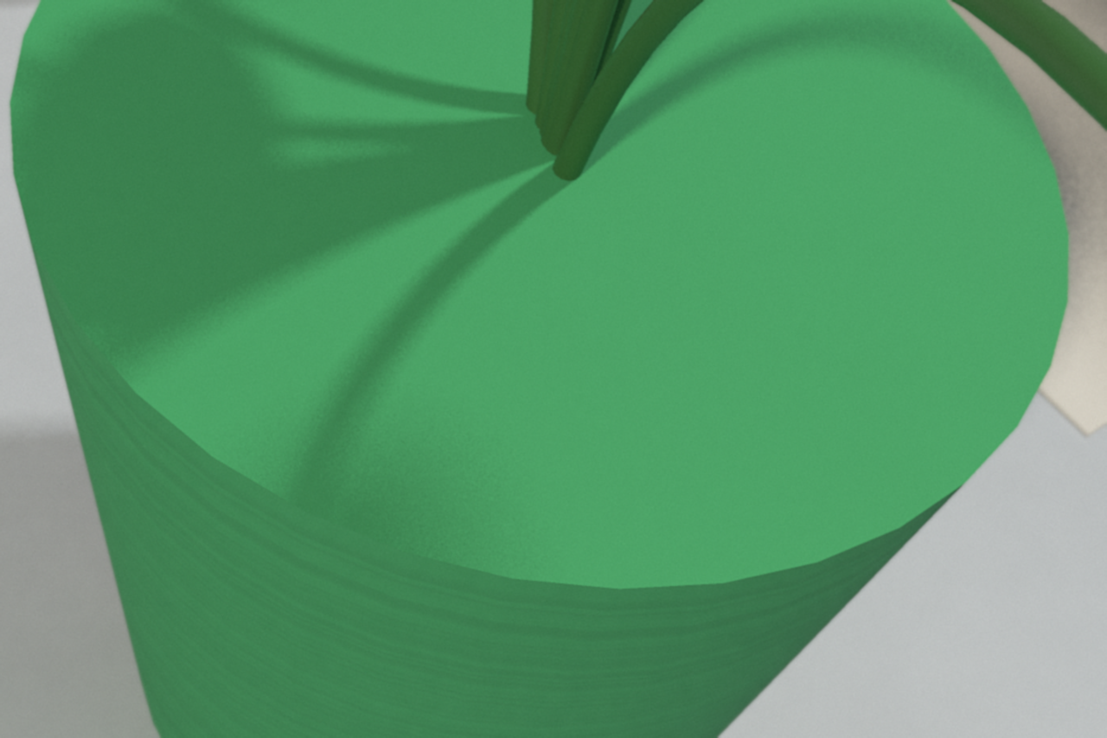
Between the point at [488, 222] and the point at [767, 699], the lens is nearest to the point at [488, 222].
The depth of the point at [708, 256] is 28.7 cm.
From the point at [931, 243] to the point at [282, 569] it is 9.8 cm.
